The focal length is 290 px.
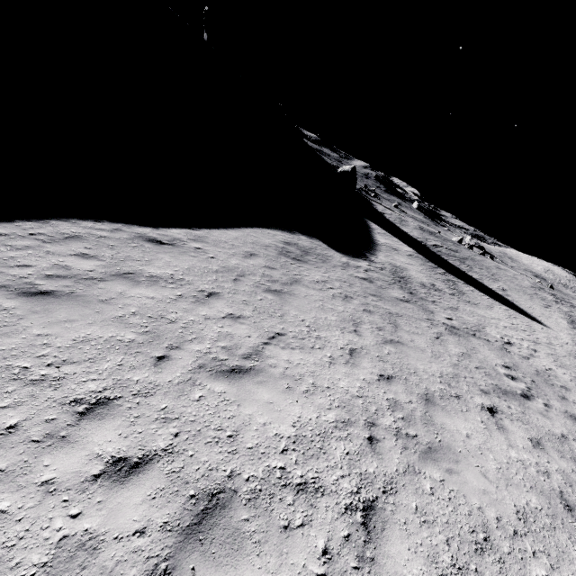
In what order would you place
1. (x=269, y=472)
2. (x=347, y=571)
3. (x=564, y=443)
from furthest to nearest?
1. (x=564, y=443)
2. (x=269, y=472)
3. (x=347, y=571)

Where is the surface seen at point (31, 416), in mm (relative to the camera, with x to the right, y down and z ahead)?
(-3369, 1687, 3789)

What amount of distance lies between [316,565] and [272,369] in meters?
3.23

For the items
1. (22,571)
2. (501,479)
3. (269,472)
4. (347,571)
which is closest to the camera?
(22,571)

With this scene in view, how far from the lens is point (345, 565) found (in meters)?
3.40

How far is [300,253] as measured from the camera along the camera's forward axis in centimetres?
1437

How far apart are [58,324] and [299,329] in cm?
528

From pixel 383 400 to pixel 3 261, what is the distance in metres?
8.85

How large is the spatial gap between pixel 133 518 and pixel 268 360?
3544 mm

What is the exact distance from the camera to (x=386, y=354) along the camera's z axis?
8.51 metres

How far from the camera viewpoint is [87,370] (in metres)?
4.67

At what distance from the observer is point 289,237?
1634 cm

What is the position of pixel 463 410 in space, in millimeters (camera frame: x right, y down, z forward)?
(4478, 3143, 7367)

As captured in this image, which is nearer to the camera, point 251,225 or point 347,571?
point 347,571

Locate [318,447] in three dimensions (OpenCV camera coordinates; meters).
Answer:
(0.50, 2.64, 4.77)

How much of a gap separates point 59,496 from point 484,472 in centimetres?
690

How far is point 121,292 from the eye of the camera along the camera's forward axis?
664 centimetres

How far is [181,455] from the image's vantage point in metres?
3.94

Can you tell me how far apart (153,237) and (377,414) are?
8.52 meters

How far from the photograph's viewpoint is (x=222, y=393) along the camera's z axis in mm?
5113

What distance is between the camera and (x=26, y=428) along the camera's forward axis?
3.64m

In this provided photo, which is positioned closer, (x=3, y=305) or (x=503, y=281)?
(x=3, y=305)

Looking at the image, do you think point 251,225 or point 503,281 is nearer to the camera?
point 251,225
